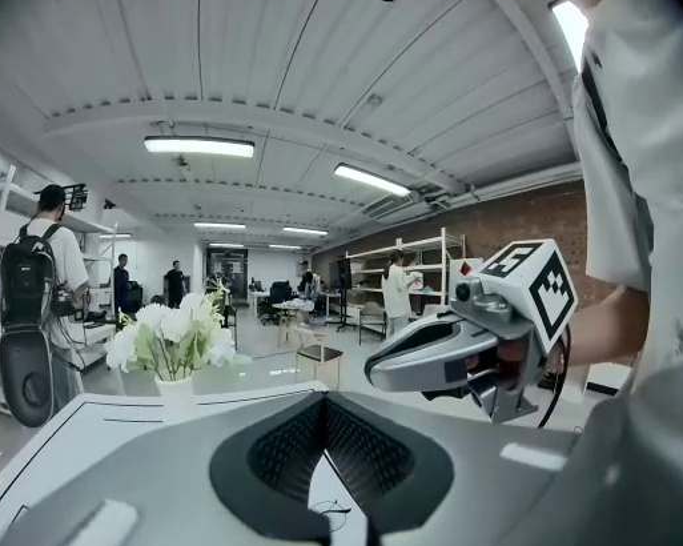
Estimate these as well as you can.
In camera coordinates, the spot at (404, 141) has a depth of 8 feet.
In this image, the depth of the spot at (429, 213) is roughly 13 feet.
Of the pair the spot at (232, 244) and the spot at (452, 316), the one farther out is the spot at (232, 244).
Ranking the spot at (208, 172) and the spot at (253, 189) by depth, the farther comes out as the spot at (253, 189).
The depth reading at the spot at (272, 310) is 16 feet.
